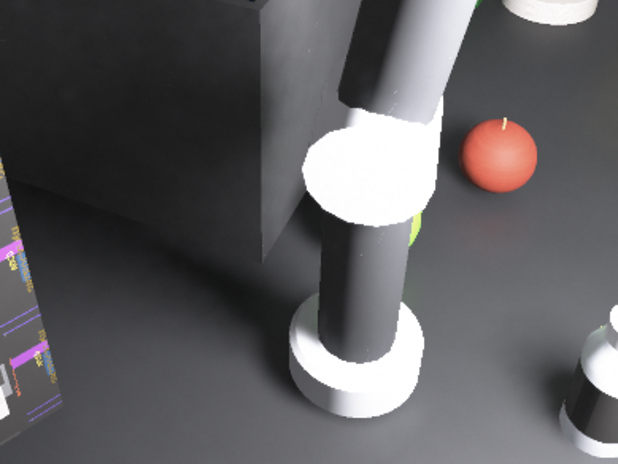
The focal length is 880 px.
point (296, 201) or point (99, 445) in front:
Point (99, 445).
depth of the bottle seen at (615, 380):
51.7 cm.
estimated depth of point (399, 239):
49.3 cm.
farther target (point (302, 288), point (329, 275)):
Point (302, 288).
